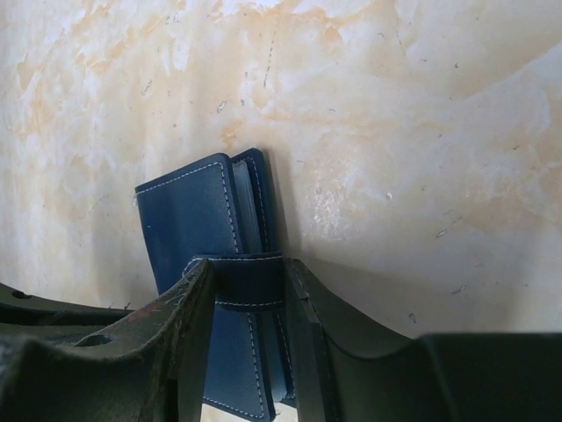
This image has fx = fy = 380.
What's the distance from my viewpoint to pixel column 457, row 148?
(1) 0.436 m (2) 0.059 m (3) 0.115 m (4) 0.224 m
3
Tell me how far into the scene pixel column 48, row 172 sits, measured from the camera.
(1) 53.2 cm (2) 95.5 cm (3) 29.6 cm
3
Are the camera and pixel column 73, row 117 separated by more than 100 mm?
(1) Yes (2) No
1
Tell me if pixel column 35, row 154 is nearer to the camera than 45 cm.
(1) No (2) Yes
2
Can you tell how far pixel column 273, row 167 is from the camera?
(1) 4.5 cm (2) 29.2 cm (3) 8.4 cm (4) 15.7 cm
4
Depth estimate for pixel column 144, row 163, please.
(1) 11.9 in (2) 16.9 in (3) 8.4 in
3
